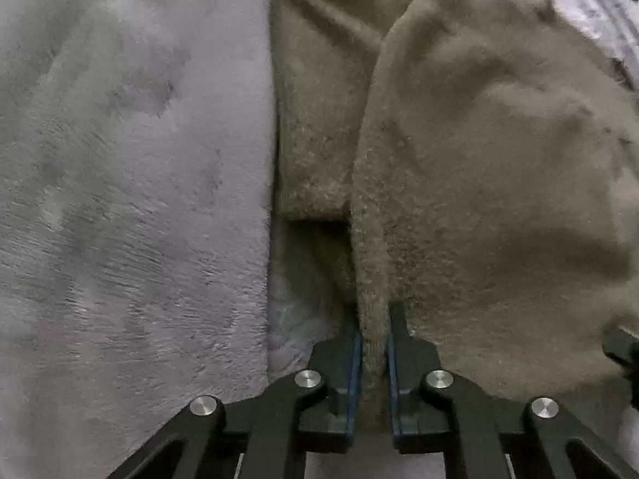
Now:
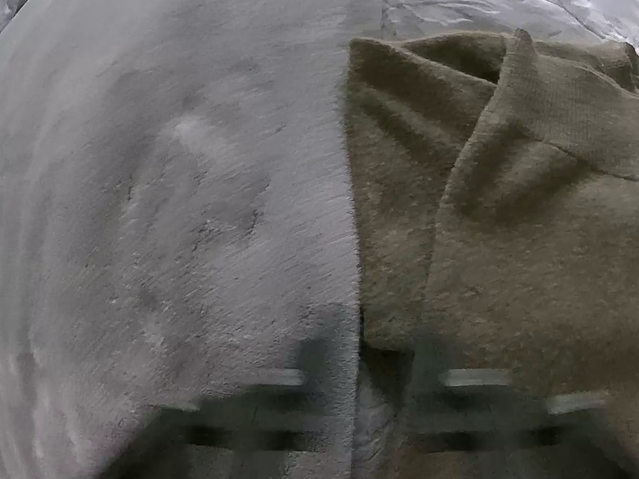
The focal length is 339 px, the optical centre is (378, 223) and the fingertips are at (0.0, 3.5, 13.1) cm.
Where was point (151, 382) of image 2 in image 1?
[43, 270]
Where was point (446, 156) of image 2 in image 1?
[367, 45]
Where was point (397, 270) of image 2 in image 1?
[319, 134]
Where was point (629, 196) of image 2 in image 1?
[542, 101]
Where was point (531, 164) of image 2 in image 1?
[454, 52]
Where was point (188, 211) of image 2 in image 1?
[106, 78]
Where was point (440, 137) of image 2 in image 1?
[362, 31]
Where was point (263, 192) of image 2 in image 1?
[186, 64]
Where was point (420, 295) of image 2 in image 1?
[345, 159]
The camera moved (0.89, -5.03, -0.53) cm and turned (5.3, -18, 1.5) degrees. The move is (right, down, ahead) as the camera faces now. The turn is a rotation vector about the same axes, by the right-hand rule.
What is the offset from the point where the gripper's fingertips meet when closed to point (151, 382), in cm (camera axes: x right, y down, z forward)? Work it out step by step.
Match in image 1: (43, 270)
Lens distortion: too large to triangulate
Depth by eye ≈ 13.9 cm
Right of the camera ≈ -12.4 cm
Down from the camera ≈ 8.6 cm
Offset = (right, down, depth) - fingertips = (-12.4, 8.6, 13.9) - (0.0, 3.5, 13.1) = (-12.4, 5.1, 0.8) cm
Between the fingers? no
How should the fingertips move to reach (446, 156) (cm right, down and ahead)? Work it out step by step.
Match in image 1: (367, 45)
Lens distortion: too large to triangulate
Depth by eye ≈ 17.2 cm
Right of the camera = (x - centre x) × depth / focal length = (446 - 378) × 17.2 / 339 = 3.5 cm
Down from the camera = (y - centre y) × depth / focal length = (156 - 223) × 17.2 / 339 = -3.4 cm
Offset = (right, down, depth) - fingertips = (3.5, -3.4, 17.2) - (0.0, 3.5, 13.1) = (3.5, -6.9, 4.1) cm
Between the fingers? no
